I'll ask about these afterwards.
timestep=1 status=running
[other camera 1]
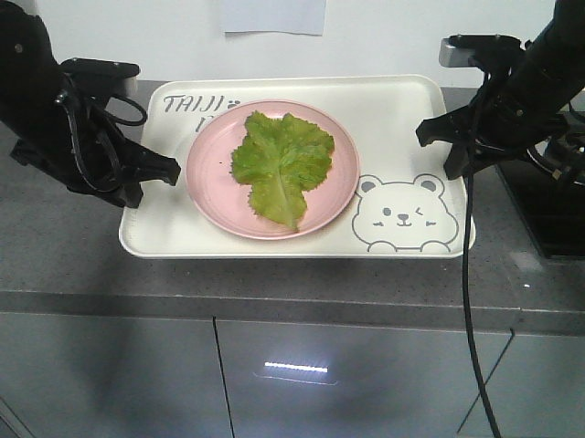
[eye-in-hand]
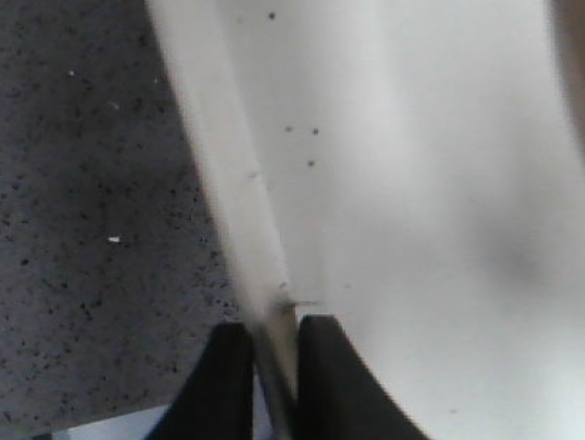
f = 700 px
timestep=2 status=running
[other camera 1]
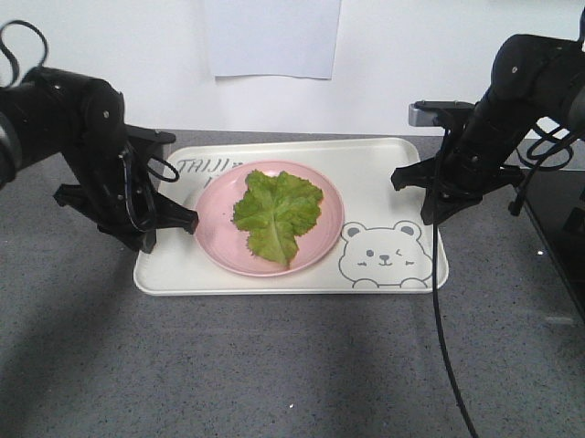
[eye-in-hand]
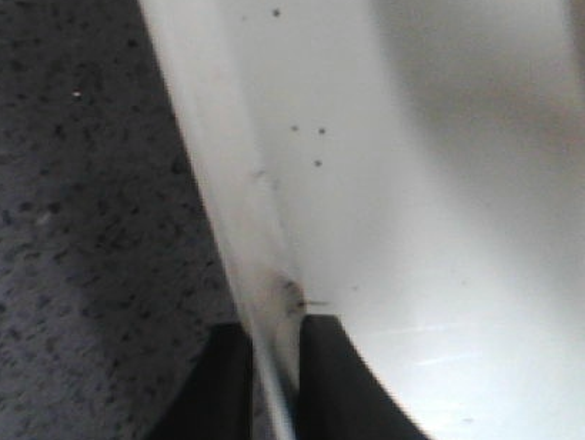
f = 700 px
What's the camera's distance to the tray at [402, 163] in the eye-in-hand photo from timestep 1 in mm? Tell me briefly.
About 134 mm.
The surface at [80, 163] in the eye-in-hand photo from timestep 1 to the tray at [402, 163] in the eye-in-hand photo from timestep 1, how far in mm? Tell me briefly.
approx 156 mm
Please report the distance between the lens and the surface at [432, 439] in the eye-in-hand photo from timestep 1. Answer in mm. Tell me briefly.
I'd estimate 142 mm.
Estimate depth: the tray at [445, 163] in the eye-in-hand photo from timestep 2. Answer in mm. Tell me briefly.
I'd estimate 142 mm.
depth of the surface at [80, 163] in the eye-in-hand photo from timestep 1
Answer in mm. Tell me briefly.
Close to 255 mm.
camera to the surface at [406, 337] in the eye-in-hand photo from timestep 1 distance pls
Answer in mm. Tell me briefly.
Depth: 137 mm.
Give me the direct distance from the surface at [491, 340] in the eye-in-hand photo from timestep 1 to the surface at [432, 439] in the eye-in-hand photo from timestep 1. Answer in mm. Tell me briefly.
About 23 mm apart.
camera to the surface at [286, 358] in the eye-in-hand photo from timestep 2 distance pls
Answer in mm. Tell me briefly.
About 144 mm from the camera.
